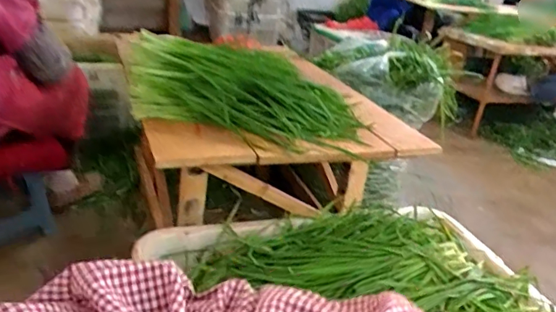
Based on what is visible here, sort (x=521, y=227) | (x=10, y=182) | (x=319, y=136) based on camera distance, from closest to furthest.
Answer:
(x=319, y=136) → (x=10, y=182) → (x=521, y=227)

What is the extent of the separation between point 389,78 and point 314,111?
0.464 m

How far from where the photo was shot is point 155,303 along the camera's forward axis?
26.5 centimetres

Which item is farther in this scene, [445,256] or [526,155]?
[526,155]

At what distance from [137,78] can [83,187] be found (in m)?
0.721

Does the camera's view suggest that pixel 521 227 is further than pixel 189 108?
Yes

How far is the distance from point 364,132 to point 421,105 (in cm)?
56.7

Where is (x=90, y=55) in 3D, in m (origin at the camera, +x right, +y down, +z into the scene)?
(-0.807, -0.432, 2.098)

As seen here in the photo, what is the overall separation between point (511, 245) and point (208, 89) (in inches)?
51.11

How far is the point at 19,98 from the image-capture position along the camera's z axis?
3.919ft

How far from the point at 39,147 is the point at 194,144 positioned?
56.8 cm

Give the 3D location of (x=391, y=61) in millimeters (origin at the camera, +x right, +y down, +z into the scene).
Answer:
(346, -286, 1479)

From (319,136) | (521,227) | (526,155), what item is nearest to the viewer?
(319,136)

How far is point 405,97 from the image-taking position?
1.499 meters

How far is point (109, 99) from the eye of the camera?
193.6 cm

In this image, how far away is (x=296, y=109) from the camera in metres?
1.125

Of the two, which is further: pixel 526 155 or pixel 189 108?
pixel 526 155

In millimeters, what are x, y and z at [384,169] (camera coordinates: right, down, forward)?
(353, 46, 1614)

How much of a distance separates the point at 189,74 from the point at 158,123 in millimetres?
163

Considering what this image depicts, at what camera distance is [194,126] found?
3.356ft

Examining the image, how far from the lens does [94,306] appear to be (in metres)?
0.241

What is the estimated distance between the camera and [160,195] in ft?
5.727

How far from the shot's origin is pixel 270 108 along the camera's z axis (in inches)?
42.75
